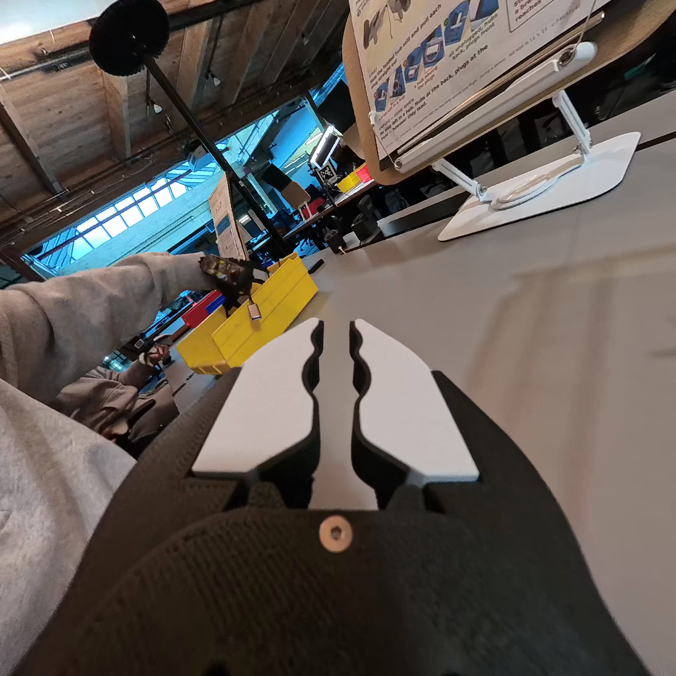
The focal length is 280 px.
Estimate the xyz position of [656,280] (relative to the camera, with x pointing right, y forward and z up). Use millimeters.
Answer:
(225, 200, 41)

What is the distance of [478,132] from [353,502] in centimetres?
40.8

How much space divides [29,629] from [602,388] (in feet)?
1.27

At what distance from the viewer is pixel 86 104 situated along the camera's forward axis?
379.4 centimetres

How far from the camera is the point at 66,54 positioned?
8.426ft

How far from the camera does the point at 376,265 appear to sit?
0.58 metres

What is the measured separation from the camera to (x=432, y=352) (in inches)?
11.12

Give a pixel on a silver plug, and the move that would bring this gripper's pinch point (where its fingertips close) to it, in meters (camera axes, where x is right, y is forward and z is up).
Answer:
[255, 312], offset (-0.160, 0.402, 0.043)

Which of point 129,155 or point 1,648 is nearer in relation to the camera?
point 1,648

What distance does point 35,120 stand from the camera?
3483mm

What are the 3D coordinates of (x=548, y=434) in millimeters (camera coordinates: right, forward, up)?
(124, 168, -57)

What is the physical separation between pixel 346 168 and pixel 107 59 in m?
2.30

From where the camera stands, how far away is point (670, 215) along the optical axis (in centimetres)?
23.6

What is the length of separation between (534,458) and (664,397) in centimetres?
7.1

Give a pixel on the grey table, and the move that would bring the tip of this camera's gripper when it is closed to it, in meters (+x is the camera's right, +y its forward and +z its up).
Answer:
[512,329], offset (0.151, 0.099, 0.000)

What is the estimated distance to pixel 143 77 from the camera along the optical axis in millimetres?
4079

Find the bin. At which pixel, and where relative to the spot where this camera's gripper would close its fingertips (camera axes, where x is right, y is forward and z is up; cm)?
[256,336], offset (-16.3, 42.0, -0.5)

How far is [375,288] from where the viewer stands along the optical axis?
492 mm

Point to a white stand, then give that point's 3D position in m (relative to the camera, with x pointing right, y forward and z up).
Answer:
(548,183), at (0.287, 0.387, 0.211)

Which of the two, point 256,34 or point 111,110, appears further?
point 256,34

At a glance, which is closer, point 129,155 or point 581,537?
point 581,537
